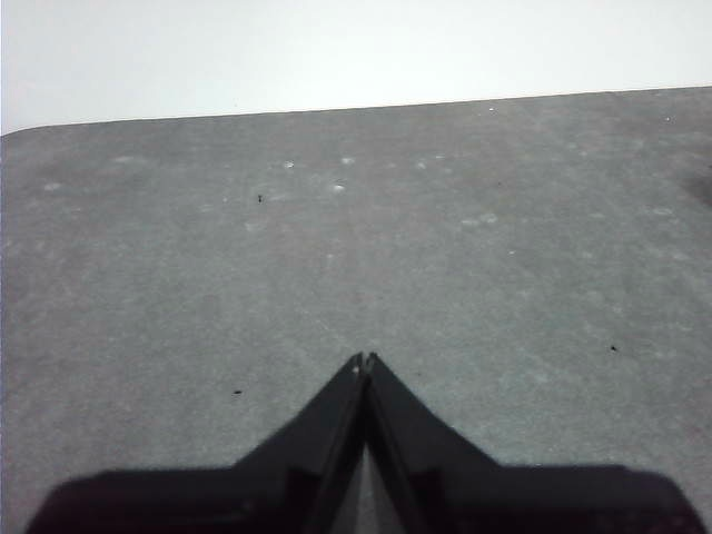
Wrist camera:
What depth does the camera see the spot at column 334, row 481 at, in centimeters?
about 8.6 cm
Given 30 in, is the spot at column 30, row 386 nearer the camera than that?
yes
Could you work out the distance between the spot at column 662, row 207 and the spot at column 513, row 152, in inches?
about 6.8 in
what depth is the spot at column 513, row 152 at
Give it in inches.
about 22.6 in
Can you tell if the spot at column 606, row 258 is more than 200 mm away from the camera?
yes
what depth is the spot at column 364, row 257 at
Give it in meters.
about 0.395 m
